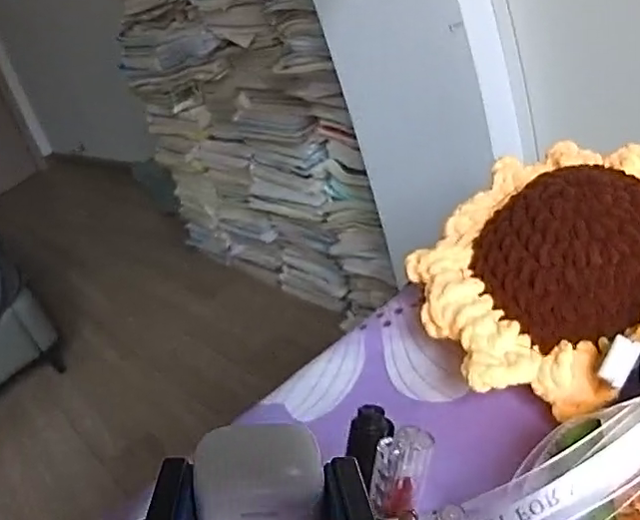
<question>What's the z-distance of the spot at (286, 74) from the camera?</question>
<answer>105.0 cm.</answer>
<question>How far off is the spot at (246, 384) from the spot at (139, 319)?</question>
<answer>48.1 cm.</answer>
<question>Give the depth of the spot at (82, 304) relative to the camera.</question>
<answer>173.8 cm.</answer>
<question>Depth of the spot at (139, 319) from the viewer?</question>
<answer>156.2 cm.</answer>
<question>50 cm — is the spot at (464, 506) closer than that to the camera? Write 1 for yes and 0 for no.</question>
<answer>1</answer>
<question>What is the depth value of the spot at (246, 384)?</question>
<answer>122.1 cm.</answer>
